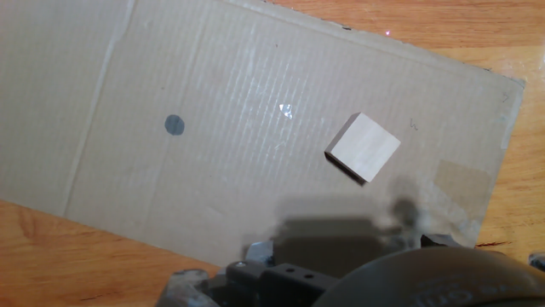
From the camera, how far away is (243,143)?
419mm

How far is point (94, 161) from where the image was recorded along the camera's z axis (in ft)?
1.376

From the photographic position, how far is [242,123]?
41.9 centimetres

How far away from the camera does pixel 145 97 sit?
418 millimetres

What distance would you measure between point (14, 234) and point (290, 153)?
0.316 meters

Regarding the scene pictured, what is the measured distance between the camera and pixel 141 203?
0.421 m

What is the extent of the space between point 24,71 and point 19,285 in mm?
234

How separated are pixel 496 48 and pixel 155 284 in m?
0.451

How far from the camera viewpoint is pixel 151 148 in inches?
16.51

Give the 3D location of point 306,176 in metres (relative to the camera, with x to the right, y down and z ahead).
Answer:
(0.031, 0.023, 0.420)

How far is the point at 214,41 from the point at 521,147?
0.352m

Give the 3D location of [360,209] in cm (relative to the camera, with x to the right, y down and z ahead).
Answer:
(9.0, 5.8, 42.0)

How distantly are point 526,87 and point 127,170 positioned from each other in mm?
442

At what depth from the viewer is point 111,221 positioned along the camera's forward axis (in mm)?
421

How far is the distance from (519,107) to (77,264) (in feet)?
1.677

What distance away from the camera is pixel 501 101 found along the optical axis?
0.417m

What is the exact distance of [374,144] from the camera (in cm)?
36.4

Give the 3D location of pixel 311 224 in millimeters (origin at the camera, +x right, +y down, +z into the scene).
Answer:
(36, 75, 421)
